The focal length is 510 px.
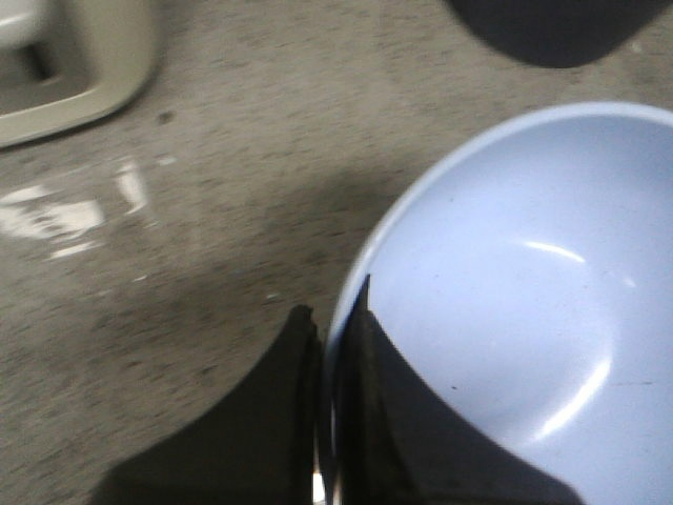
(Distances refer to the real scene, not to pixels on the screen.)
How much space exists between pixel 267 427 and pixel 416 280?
0.092 meters

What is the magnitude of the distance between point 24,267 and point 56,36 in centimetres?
10.9

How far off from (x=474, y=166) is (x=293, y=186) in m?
0.148

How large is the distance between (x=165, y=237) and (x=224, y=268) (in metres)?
0.032

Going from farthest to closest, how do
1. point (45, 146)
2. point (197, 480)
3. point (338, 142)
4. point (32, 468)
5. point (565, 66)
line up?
point (565, 66)
point (338, 142)
point (45, 146)
point (32, 468)
point (197, 480)

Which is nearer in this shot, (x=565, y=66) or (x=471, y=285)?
(x=471, y=285)

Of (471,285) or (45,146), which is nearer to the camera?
(471,285)

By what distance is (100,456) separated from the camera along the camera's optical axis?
22.2cm

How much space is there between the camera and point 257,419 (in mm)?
74

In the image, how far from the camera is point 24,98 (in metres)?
0.207

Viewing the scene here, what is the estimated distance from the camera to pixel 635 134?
0.141 m

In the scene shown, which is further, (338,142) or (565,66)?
(565,66)

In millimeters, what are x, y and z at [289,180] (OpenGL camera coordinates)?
(-26, 26, -278)

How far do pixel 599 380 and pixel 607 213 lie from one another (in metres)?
0.055

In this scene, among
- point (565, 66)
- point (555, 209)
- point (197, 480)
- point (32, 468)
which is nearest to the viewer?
point (197, 480)

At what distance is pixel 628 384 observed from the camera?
0.557ft

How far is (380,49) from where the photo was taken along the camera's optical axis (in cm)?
31.4

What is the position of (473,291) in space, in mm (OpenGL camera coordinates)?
(43, -20, -164)

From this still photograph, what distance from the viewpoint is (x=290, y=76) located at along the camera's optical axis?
29.6 centimetres

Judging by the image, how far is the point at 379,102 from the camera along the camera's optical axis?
303 millimetres

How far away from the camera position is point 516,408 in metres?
0.169

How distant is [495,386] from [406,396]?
9.6 centimetres

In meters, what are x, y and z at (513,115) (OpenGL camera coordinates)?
(0.110, 0.071, -0.323)
